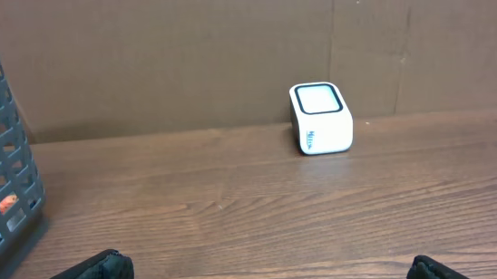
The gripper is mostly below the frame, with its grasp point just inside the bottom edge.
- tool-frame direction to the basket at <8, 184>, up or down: Down.
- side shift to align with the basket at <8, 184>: Left: 27cm.
